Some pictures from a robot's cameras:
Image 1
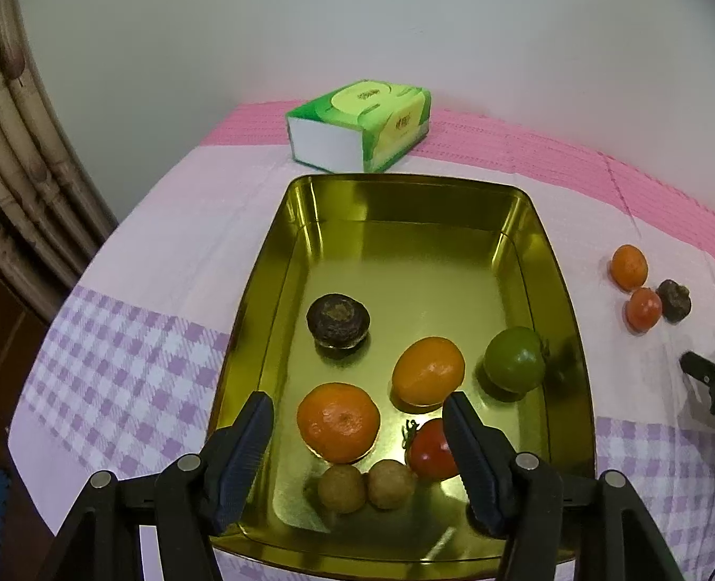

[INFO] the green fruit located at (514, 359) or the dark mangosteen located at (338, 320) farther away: The dark mangosteen.
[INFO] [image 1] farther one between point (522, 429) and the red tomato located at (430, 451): Point (522, 429).
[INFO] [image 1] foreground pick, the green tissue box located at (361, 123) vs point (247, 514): Point (247, 514).
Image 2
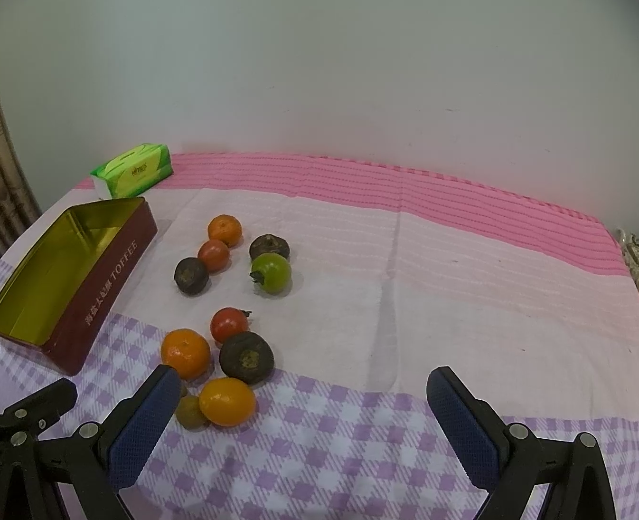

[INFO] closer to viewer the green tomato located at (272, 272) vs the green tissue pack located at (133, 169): The green tomato.
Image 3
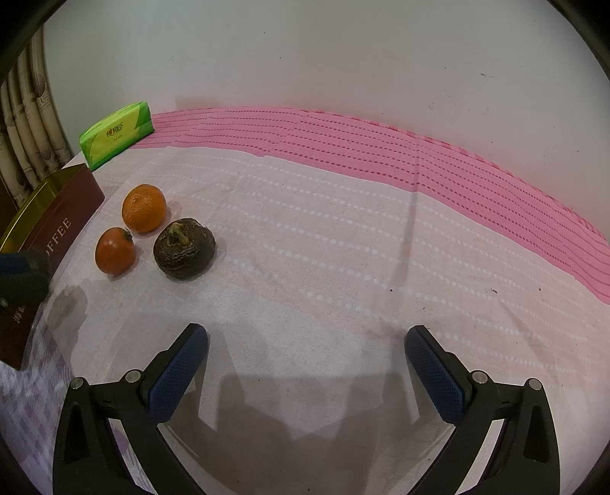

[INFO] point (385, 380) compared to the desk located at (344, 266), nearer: Point (385, 380).
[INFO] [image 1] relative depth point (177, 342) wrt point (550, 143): -14.9 cm.
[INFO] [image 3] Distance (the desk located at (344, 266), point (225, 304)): 7.1 cm.
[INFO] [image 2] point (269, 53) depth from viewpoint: 39.7 cm.
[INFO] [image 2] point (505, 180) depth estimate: 43.6 cm.
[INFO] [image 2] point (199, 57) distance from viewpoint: 41.1 cm.
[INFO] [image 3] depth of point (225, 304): 12.2 cm.
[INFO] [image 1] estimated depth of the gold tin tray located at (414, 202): 23.9 cm.
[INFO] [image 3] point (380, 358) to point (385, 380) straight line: 1.2 cm.
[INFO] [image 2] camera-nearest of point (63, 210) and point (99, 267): Point (99, 267).
